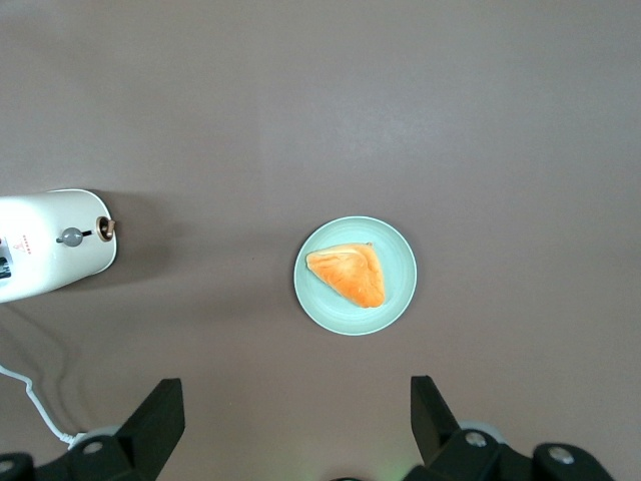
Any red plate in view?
no
